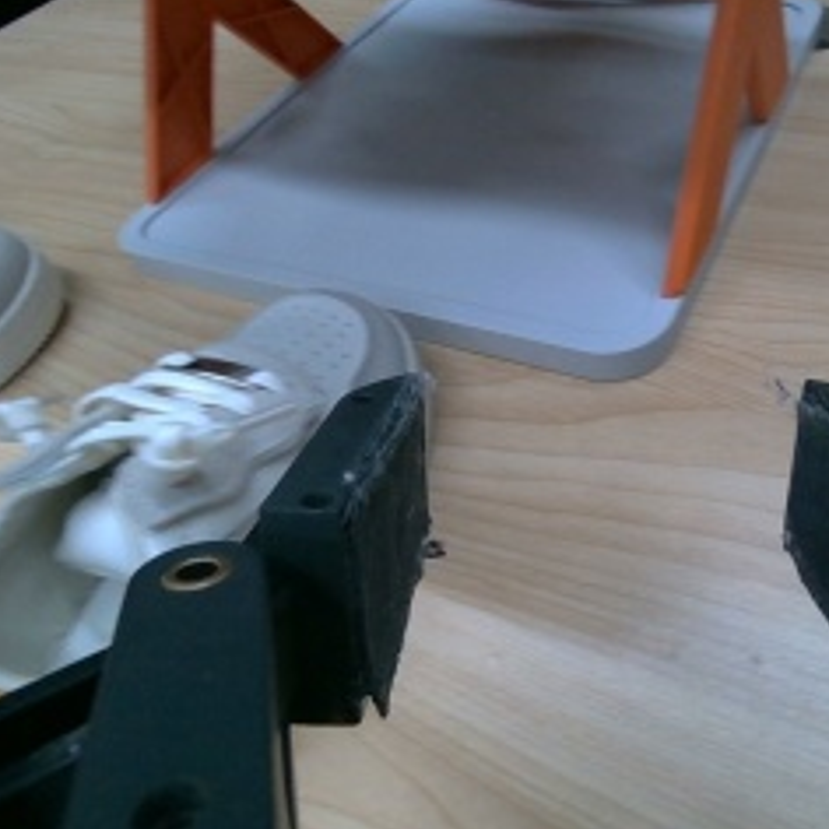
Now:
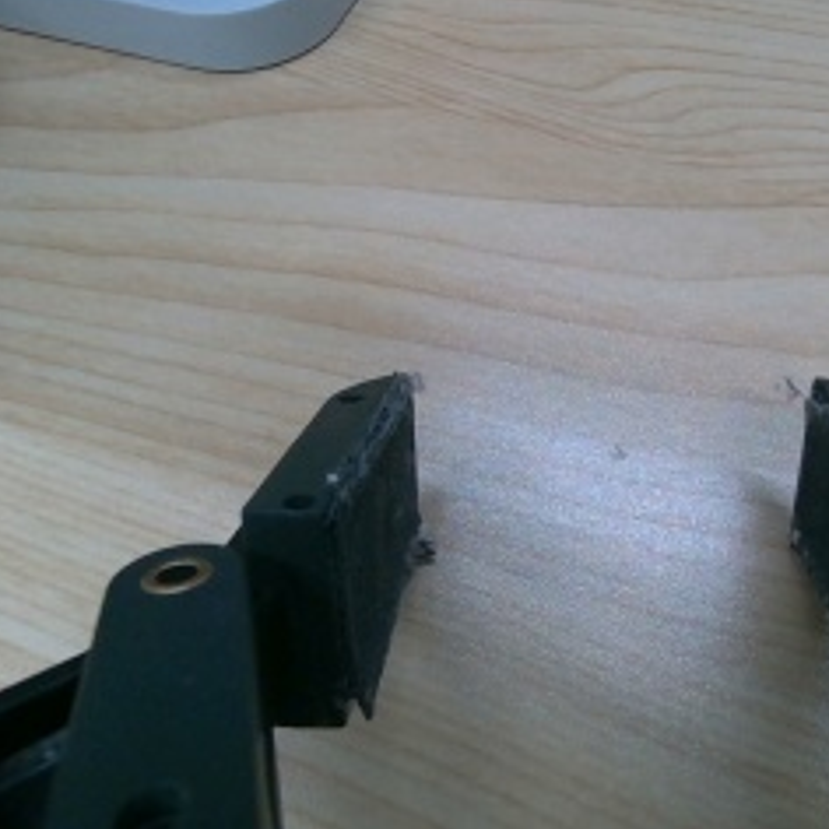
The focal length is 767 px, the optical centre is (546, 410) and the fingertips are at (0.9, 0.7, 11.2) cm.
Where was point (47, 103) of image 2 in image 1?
[495, 402]
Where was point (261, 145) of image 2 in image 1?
[636, 436]
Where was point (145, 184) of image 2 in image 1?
[567, 462]
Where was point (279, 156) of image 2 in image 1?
[648, 444]
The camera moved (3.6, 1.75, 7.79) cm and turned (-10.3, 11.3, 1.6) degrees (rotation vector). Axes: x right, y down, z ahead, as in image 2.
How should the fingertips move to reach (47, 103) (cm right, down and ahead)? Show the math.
In image 1: (495, 402)
Lens distortion: small
Without the rotation = (495, 402) rotated by (10.3, -11.3, -1.6) degrees = (334, 263)
Shift in x = 334 - 47 = 287 px
Pixels from centre = 334 - 546 = -212 px
Depth = (focal length * move right - pixels from centre * move ahead) / shift = (767 * 3.6 - (-212) * 7.79) / 287 = (2761.2 - (-1651.48)) / 287 = 4412.68 / 287 = 15.4 cm
Right of the camera = (x - centre x) * depth / focal length = (47 - 546) * 15.4 / 767 = -10.0 cm
Down from the camera = (y - centre y) * depth / focal length = (103 - 410) * 15.4 / 767 = -6.2 cm
From the fingertips = (right, down, depth) - fingertips = (-10.0, -6.2, 15.4) - (0.9, 0.7, 11.2) = (-10.9, -6.9, 4.2) cm
Between the fingers? no
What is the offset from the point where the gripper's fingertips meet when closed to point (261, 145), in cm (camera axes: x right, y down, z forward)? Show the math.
In image 1: (636, 436)
Lens distortion: small
Without the rotation = (636, 436) rotated by (10.3, -11.3, -1.6) degrees = (483, 297)
Shift in x = 483 - 261 = 222 px
Pixels from centre = 483 - 546 = -63 px
Depth = (focal length * move right - pixels from centre * move ahead) / shift = (767 * 3.6 - (-63) * 7.79) / 222 = (2761.2 - (-490.77)) / 222 = 3251.97 / 222 = 14.6 cm
Right of the camera = (x - centre x) * depth / focal length = (261 - 546) * 14.6 / 767 = -5.4 cm
Down from the camera = (y - centre y) * depth / focal length = (145 - 410) * 14.6 / 767 = -5.0 cm
From the fingertips = (right, down, depth) - fingertips = (-5.4, -5.0, 14.6) - (0.9, 0.7, 11.2) = (-6.3, -5.7, 3.4) cm
Between the fingers? no
